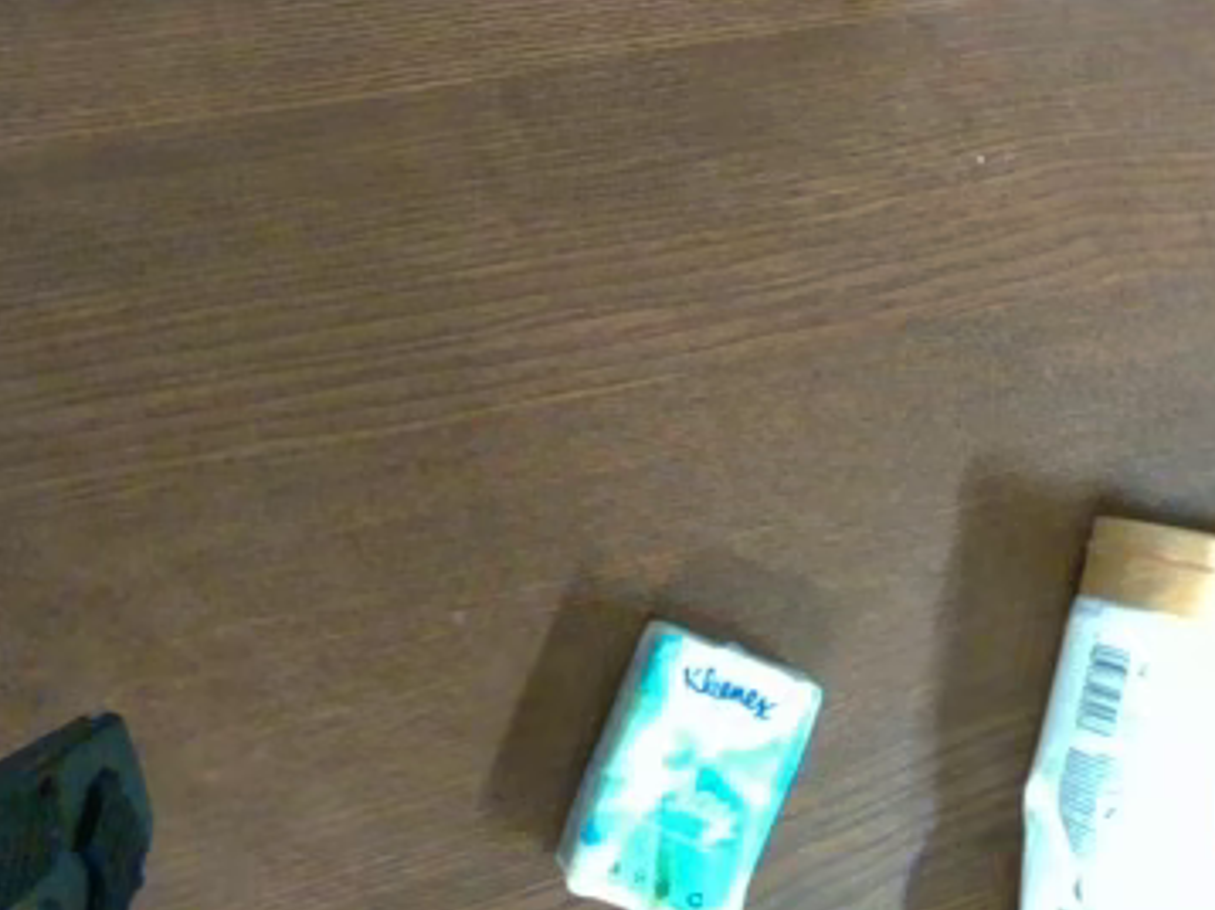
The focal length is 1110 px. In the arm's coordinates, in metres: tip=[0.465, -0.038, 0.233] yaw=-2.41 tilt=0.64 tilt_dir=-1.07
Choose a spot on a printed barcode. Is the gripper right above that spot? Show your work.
Printed barcode: at (1108, 660)
Spot straight below the gripper: (550, 620)
Error right in the image ≈ 0.167 m
Error up in the image ≈ -0.012 m
Image right, in the arm's axes = (cos(yaw), sin(yaw)) = (cos(-2.41), sin(-2.41)) = (-0.744, -0.668)
Image up, in the arm's axes = (-sin(yaw), cos(yaw)) = (0.668, -0.744)
Move = error right × image right + error up × image up = 0.167 × (-0.744, -0.668) + (-0.012) × (0.668, -0.744) = (-0.132, -0.103) m
Goal = tip + move = (0.465, -0.038) + (-0.132, -0.103) = (0.333, -0.141) m
Length of the move = √((-0.132)² + (-0.103)²) = 0.167 m
Lined up (within 0.02 m)? 0.167 ≥ 0.02, so no
